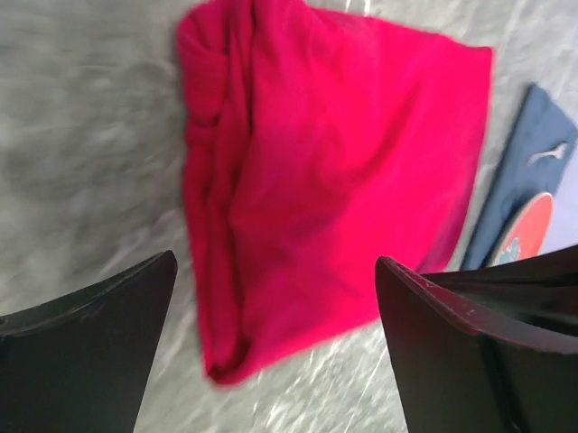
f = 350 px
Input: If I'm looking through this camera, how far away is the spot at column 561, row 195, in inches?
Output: 24.3 in
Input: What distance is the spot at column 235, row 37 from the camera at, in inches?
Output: 5.4 in
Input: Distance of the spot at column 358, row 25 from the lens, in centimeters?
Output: 17.5 cm
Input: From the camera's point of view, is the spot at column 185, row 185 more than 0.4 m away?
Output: No
